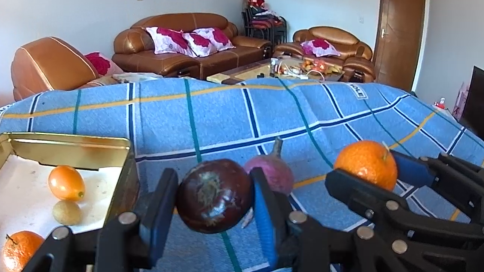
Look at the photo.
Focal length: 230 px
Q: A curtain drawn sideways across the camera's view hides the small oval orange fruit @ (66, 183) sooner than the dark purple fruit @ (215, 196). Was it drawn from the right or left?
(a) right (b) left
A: (b)
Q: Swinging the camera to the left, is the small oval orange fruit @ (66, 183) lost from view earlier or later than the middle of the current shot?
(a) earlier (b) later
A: (b)
